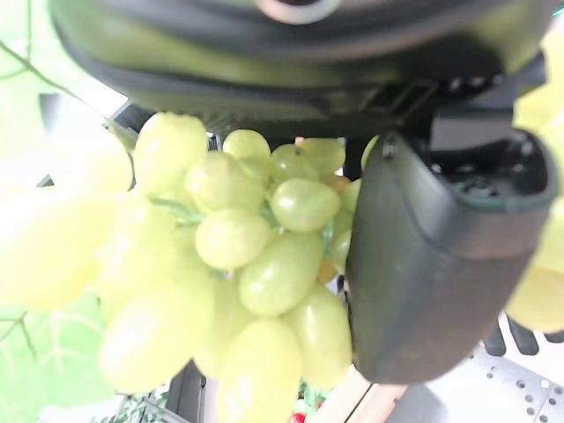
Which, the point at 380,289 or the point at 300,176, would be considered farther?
the point at 300,176

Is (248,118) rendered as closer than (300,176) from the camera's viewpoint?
Yes

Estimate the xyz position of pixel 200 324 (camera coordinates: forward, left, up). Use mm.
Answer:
(74, 27, -29)

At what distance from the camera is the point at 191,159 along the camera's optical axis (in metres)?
0.075

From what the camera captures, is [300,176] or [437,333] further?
[300,176]

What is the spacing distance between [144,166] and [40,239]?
0.029 m

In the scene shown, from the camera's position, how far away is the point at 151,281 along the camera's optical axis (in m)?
0.071

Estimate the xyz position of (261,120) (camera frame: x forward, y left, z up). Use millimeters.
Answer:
(74, 10, 28)

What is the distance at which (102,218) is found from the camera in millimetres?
70

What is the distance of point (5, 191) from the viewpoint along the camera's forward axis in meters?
0.071

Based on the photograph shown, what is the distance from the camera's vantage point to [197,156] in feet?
0.250

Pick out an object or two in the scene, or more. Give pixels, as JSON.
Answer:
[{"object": "grapes", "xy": [239, 265]}]

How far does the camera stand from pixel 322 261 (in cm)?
8.8

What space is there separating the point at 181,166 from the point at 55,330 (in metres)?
0.069

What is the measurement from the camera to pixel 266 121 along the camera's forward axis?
0.250ft

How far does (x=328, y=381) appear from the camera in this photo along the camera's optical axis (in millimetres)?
81

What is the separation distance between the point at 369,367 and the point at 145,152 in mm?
86

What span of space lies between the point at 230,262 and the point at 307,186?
32 mm
